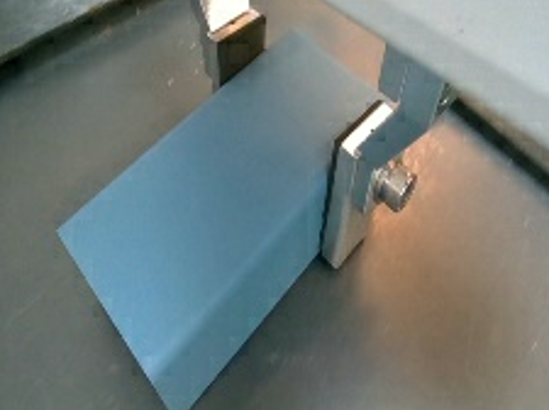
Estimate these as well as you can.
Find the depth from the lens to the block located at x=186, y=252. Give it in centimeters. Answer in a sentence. The camera sees the block located at x=186, y=252 at a depth of 11.4 centimeters.
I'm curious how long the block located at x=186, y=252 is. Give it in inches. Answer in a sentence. End to end, the block located at x=186, y=252 spans about 4.2 inches.
